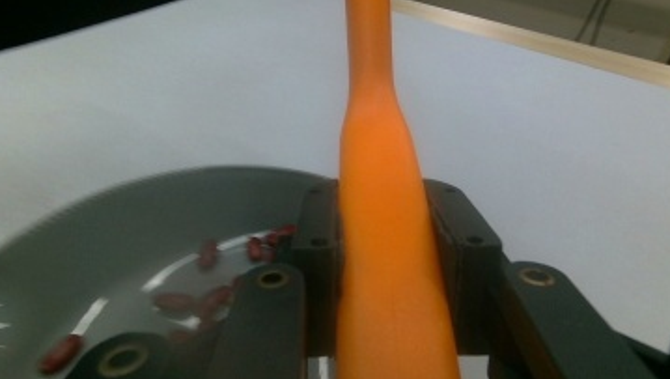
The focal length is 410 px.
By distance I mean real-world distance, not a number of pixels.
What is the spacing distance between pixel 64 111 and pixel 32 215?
0.104 meters

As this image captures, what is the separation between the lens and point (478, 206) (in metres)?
0.204

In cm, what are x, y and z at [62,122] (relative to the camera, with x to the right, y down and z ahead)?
(-17.8, -4.4, 26.7)

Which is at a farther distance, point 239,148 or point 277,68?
point 277,68

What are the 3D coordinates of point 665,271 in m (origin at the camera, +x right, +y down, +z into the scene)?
(0.145, 0.036, 0.173)

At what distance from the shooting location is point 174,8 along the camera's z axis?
0.427m

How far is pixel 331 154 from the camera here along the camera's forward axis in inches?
9.39

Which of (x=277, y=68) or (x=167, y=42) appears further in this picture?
(x=167, y=42)

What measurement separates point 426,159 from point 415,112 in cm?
5.0

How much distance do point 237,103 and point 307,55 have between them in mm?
88

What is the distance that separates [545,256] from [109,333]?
0.185 meters

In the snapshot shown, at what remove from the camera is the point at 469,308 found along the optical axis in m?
0.076

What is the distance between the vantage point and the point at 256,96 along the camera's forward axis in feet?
0.948

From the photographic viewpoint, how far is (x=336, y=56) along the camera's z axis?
33.5 centimetres

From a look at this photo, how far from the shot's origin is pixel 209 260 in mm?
180

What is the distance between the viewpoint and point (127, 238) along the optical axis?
0.172 metres

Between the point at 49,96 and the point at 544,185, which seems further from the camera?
the point at 49,96

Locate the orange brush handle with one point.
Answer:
(387,247)
